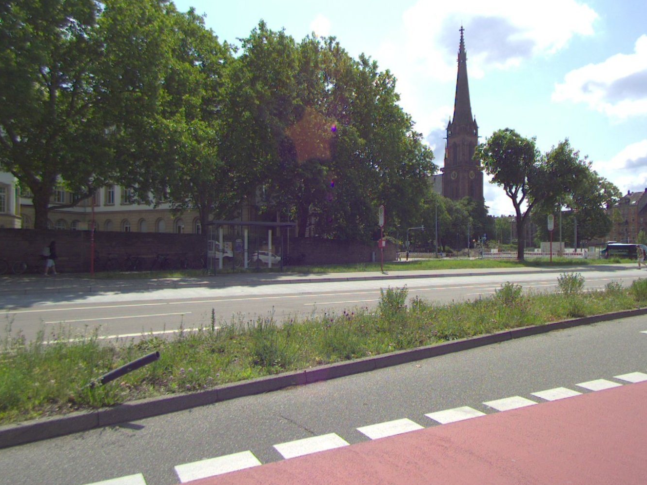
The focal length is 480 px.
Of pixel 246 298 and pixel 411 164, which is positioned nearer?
pixel 246 298

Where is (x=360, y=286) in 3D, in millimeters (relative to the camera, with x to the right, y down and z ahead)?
(1456, 1689, 19021)

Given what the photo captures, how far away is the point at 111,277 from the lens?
66.7ft

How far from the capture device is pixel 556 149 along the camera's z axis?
1524 inches

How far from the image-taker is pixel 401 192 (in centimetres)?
4906

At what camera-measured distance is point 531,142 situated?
127 feet

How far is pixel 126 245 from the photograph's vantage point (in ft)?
93.3

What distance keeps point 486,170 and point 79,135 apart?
31.3 m

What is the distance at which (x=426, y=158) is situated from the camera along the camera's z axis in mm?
52140

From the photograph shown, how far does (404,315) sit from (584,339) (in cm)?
276

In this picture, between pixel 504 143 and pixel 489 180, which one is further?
pixel 489 180

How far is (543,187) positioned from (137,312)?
121 feet

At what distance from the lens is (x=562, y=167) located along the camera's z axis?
38581 mm

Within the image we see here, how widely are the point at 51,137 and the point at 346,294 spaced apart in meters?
15.8

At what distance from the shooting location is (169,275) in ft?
69.4

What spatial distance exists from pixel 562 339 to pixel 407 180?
45.6m

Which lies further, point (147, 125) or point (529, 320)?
point (147, 125)

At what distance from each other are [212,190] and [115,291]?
2329cm

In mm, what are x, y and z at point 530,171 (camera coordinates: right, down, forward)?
(16956, -5563, 38946)

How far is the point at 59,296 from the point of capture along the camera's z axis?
50.5 ft

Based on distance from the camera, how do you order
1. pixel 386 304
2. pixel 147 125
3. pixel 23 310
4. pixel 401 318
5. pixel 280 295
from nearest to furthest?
pixel 401 318 < pixel 386 304 < pixel 23 310 < pixel 280 295 < pixel 147 125

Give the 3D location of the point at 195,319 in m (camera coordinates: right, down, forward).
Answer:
(-2.65, 1.53, 10.05)

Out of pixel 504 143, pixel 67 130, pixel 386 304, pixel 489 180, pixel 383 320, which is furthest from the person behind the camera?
pixel 489 180
